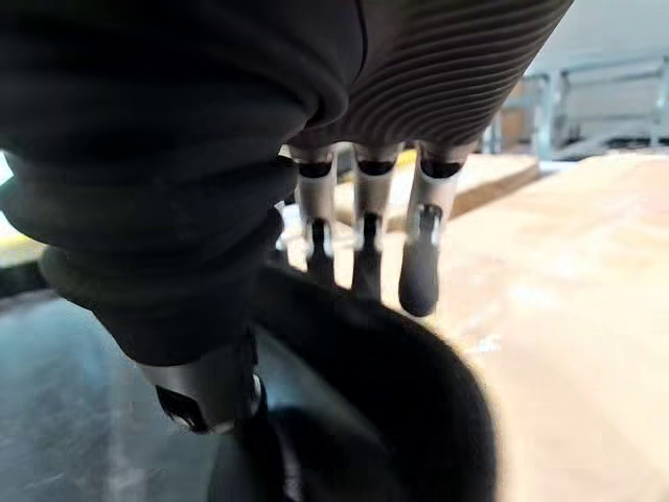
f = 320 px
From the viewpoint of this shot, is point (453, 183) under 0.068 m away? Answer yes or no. No
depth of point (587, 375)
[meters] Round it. 0.13 m
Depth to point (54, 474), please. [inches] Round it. 5 in
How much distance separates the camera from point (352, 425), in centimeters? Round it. 10 cm
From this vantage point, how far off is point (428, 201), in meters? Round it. 0.13 m
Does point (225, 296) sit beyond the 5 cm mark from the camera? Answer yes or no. Yes
